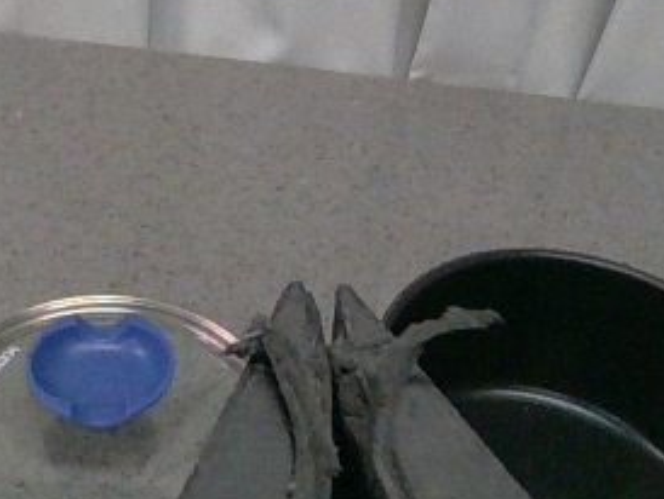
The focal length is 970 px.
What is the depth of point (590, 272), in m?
0.420
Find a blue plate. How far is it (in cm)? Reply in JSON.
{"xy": [98, 374], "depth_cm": 40.3}
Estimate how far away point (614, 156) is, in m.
0.653
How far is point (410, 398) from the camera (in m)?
0.081
